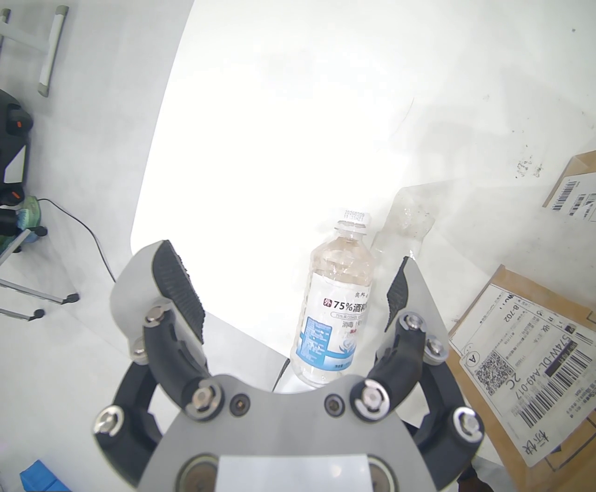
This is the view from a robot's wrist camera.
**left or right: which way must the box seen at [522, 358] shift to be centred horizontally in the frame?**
left

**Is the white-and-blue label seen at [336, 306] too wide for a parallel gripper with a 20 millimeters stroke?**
yes

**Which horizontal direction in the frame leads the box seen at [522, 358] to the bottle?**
left

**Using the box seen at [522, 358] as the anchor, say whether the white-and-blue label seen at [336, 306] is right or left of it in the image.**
left

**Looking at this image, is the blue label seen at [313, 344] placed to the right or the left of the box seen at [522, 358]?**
left

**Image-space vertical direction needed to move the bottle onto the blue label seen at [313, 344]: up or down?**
down

